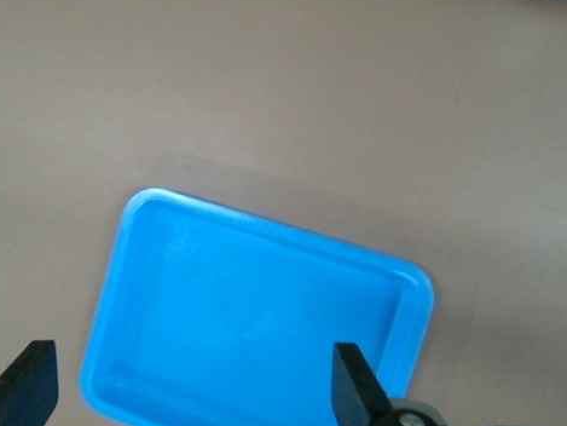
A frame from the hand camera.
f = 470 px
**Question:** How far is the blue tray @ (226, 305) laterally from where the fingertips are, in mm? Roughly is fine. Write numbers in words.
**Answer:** thirteen millimetres right

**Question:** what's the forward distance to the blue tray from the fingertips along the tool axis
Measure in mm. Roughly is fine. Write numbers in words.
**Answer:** three hundred fifty-two millimetres

